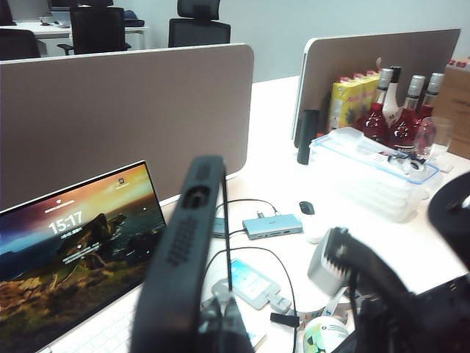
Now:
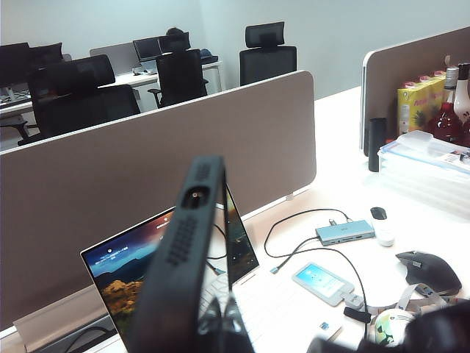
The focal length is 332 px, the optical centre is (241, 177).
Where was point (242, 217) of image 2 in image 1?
[160, 203]
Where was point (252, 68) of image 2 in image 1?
[182, 38]
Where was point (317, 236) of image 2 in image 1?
[244, 229]
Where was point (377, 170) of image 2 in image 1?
[306, 163]
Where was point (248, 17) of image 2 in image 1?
out of view
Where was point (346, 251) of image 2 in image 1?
[274, 247]
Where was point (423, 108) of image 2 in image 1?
[354, 106]
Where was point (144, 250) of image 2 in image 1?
[25, 240]
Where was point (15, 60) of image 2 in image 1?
out of view
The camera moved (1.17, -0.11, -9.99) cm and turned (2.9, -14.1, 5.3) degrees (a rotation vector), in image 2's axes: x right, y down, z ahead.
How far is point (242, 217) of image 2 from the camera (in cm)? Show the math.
Match in image 1: (160, 203)
Lens distortion: small
With the camera's turn undone = (160, 203) rotated by (-2.9, 14.1, -5.3) degrees = (246, 223)
Parallax in y = 223 - 217 = 6 px, too small to triangulate
Estimated depth ~ 90.9 cm
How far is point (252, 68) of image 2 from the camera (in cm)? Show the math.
Match in image 1: (182, 38)
Lens distortion: small
With the camera's turn undone = (182, 38) rotated by (-2.9, 14.1, -5.3) degrees = (253, 62)
Parallax in y = 62 - 68 = -6 px, too small to triangulate
Estimated depth ~ 265.7 cm
